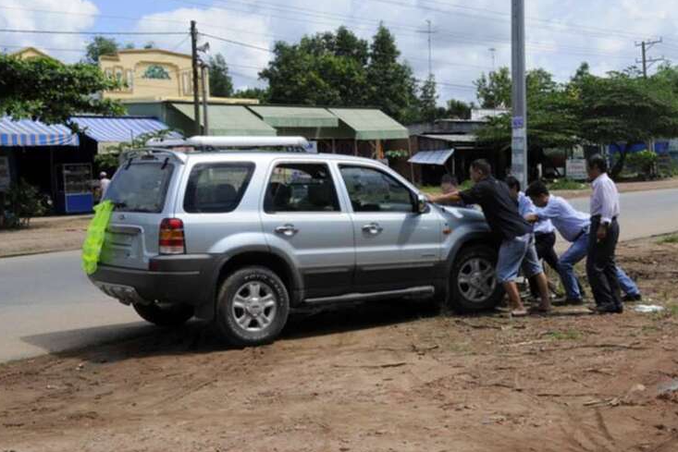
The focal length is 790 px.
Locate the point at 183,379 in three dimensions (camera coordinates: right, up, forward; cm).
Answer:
(-124, -123, 632)

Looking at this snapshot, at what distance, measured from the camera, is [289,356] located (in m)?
6.99

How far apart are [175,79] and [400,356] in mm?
46745

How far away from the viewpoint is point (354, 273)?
780 cm

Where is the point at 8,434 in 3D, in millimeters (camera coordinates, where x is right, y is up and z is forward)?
(-2090, -1323, 5010)

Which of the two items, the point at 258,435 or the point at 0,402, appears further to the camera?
the point at 0,402

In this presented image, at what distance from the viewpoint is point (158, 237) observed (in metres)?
6.88

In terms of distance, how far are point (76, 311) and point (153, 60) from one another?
139 ft

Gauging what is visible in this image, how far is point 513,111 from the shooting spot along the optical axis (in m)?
10.5

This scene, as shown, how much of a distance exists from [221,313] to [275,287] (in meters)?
0.57

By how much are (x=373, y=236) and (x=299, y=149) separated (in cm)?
121

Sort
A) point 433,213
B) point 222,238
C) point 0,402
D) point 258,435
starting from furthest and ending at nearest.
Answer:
point 433,213
point 222,238
point 0,402
point 258,435

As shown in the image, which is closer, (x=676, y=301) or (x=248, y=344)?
(x=248, y=344)

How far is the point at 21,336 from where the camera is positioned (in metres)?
8.23

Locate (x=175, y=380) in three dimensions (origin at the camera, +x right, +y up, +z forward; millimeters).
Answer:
(-1304, -1231, 6308)

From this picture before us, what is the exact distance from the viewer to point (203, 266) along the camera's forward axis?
273 inches

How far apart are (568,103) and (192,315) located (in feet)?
129

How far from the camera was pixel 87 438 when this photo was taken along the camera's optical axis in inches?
192

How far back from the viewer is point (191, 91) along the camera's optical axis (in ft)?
172

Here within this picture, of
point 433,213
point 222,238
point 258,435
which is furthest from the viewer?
point 433,213

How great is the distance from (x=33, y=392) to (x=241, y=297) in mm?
1951

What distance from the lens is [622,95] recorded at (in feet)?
142

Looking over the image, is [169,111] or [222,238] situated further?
[169,111]
